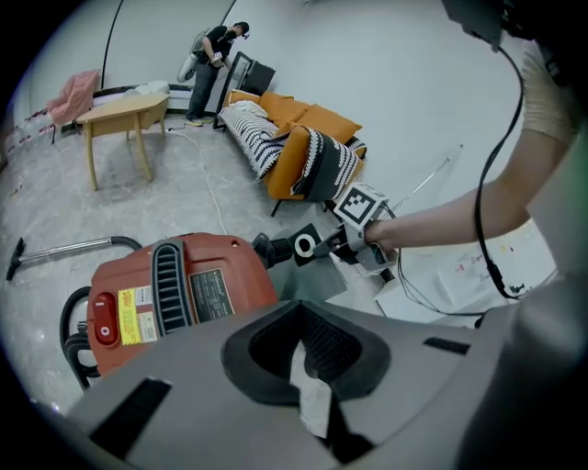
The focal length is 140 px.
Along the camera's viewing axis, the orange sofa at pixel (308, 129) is 0.536 metres out.
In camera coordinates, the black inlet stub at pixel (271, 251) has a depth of 0.251 metres.
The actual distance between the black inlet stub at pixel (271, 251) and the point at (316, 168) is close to 0.574 metres.
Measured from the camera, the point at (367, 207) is 0.219 metres away.
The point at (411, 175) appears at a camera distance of 0.767 metres.
